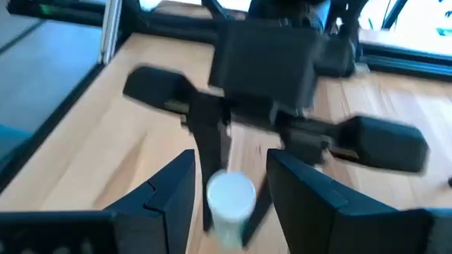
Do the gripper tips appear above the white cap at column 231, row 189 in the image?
Yes.
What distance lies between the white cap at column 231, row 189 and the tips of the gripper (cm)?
The straight-line distance between the gripper tips and the white cap at column 231, row 189 is 2.4 centimeters.
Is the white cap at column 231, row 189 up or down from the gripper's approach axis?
To aim directly at the white cap at column 231, row 189, the end effector must shift, in its own frame, down.
